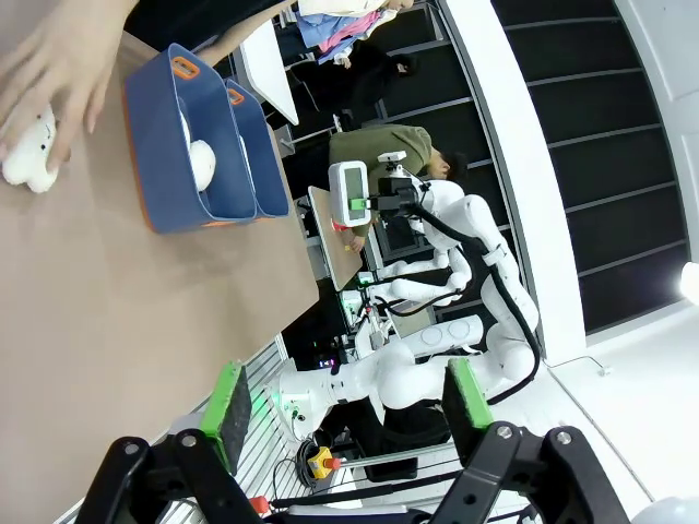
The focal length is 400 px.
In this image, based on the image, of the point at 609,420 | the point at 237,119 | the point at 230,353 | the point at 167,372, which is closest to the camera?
the point at 167,372

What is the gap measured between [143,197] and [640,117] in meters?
5.258

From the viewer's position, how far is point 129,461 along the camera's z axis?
0.086m

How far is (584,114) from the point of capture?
3.790 m

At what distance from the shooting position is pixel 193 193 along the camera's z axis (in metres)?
0.469

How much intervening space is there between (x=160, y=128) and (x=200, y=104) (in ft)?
0.748

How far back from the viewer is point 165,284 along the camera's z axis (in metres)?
0.509

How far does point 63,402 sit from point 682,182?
5.606m

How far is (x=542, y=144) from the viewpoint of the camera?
12.861 feet

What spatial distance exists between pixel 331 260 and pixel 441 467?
2.159m

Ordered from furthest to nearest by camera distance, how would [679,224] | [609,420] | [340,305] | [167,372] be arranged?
[679,224], [609,420], [340,305], [167,372]

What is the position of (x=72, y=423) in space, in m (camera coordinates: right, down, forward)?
(-0.262, 0.147, 0.291)

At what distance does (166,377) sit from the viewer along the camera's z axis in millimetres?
458

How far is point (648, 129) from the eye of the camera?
3656 mm

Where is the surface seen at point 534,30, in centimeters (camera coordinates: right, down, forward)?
(217.2, -278.8, 369.1)

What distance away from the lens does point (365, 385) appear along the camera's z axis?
1.049 meters

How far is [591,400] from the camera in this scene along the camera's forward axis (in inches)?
125.79

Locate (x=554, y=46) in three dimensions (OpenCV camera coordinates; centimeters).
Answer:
(240.4, -259.8, 369.2)

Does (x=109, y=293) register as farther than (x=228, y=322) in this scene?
No

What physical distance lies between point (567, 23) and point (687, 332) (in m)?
3.902

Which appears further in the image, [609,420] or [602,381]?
[602,381]

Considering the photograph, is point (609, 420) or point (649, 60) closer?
point (609, 420)

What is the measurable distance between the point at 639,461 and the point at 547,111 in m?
3.659
